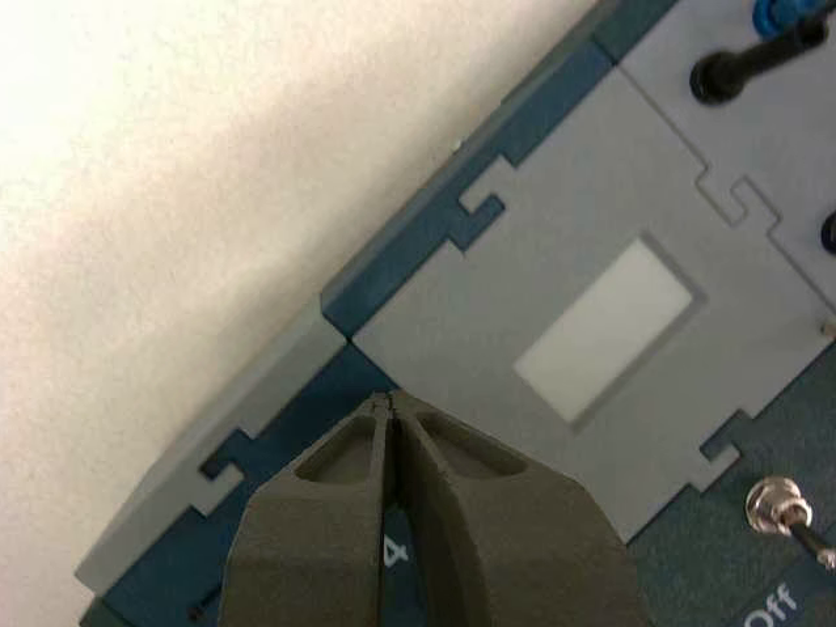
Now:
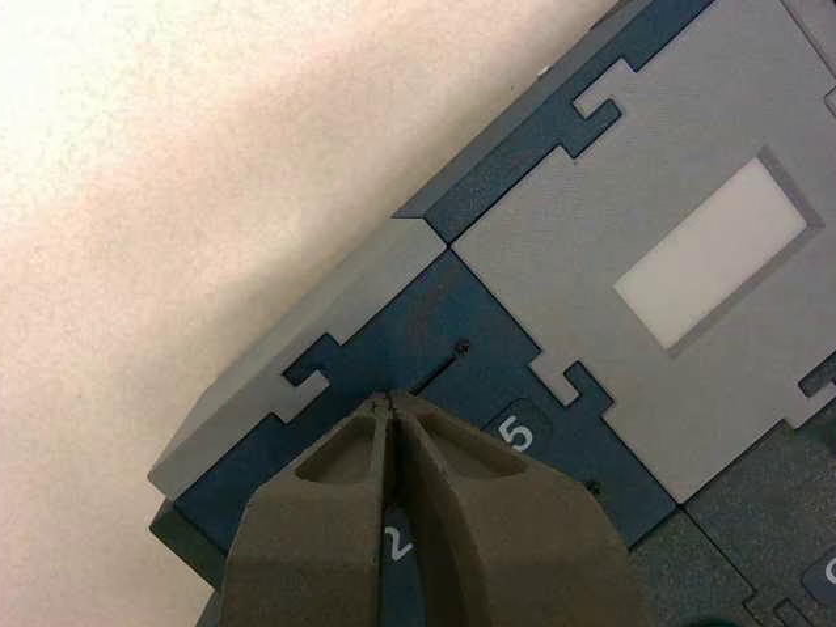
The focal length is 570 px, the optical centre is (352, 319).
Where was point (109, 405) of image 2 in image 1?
[61, 483]
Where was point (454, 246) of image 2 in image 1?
[353, 340]
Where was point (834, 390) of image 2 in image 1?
[734, 453]
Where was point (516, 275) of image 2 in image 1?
[417, 363]
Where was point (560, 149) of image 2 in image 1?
[449, 244]
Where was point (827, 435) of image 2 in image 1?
[732, 497]
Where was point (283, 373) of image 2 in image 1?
[200, 468]
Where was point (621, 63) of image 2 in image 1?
[500, 160]
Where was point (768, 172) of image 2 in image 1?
[651, 251]
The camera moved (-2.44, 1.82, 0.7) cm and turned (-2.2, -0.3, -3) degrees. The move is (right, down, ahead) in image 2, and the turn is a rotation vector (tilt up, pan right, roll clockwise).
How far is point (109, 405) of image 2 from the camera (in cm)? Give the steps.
Same point in image 1: (61, 483)
Lens distortion: small
Corrected for the turn = (61, 483) rotated by (2.2, 0.3, 3) degrees = (60, 444)
Disparity in x = 60 − 109 = -49 px
Pixels from centre = 60 − 352 = -292 px
Depth = (focal length × move right − pixels from centre × move ahead) ÷ disparity = (570 × (-2.44) − (-292) × 0.7) ÷ (-49) = (-1390.8 − (-204.4)) ÷ (-49) = -1186.4 ÷ (-49) = 24.2 cm
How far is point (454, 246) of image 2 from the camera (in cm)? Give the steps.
Same point in image 1: (353, 340)
Lens distortion: small
Corrected for the turn = (353, 340) rotated by (2.2, 0.3, 3) degrees = (355, 318)
Disparity in x = 355 − 454 = -99 px
Pixels from centre = 355 − 352 = 3 px
Depth = (focal length × move right − pixels from centre × move ahead) ÷ disparity = (570 × (-2.44) − 3 × 0.7) ÷ (-99) = (-1390.8 − 2.1) ÷ (-99) = -1392.9 ÷ (-99) = 14.1 cm
